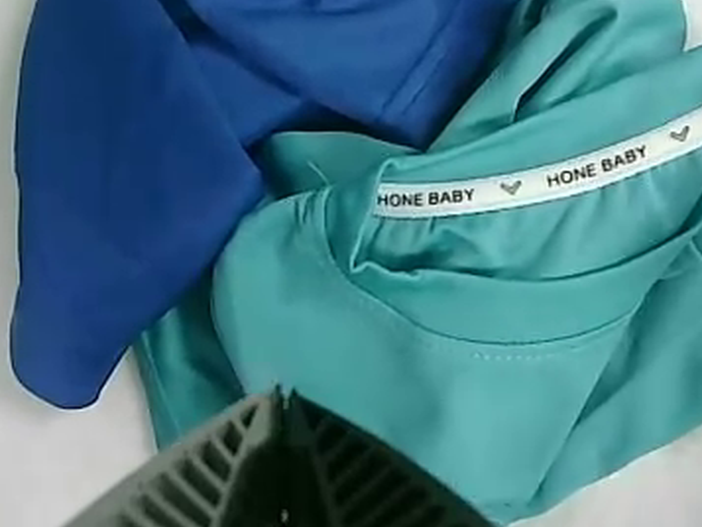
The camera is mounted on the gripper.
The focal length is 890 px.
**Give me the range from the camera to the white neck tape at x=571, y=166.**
Depth: 24.8cm.

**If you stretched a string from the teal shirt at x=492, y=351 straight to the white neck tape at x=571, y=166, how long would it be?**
Straight line: 5.6cm.

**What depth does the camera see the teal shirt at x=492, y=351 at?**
Close to 25.2cm.

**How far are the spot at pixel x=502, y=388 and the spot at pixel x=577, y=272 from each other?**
Straight line: 3.9cm.

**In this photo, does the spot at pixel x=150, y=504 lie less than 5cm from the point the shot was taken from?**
No.

